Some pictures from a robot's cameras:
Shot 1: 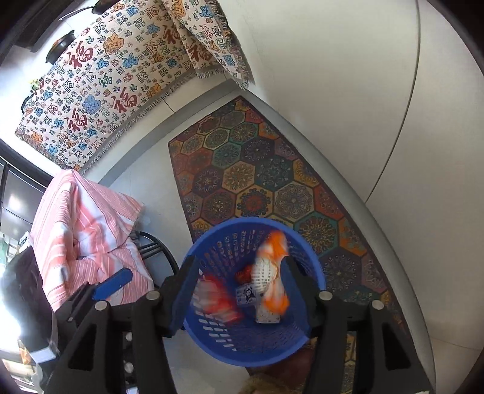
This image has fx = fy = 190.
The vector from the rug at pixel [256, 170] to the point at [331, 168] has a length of 25.7 cm.
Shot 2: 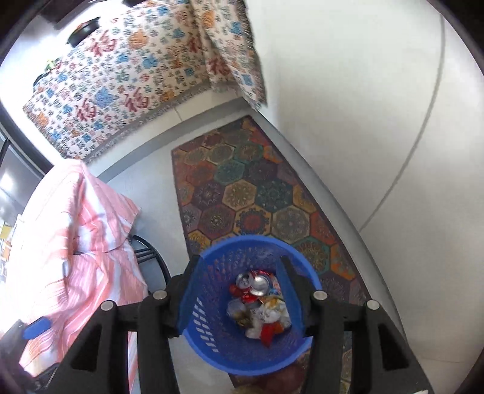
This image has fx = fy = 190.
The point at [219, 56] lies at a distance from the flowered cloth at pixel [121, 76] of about 44.1 cm.
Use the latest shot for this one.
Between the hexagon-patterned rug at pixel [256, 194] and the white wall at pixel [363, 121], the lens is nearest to the white wall.
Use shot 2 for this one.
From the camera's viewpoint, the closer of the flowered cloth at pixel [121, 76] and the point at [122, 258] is the point at [122, 258].
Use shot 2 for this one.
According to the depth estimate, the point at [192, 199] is 73.2 cm from the camera.
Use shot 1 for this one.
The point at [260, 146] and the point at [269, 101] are 17.5 cm apart.
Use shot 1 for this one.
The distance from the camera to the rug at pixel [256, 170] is 64.4 cm.
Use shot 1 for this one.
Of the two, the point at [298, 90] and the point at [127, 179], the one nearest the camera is the point at [298, 90].
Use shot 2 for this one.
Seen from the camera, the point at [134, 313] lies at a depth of 6.2 cm.
